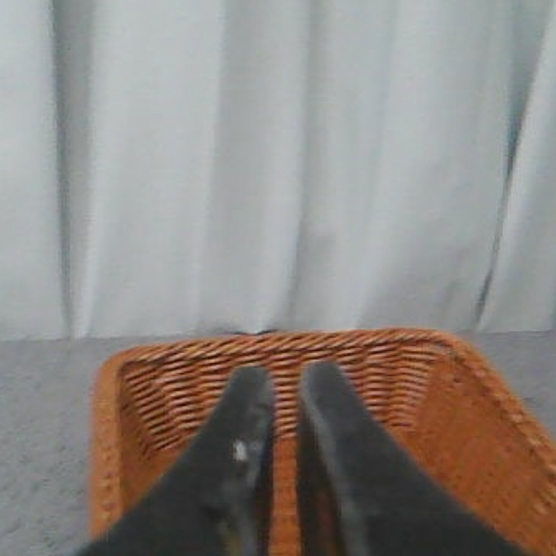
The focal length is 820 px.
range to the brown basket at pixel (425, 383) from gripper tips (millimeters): 435
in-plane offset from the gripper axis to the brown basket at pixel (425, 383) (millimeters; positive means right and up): [98, -210]
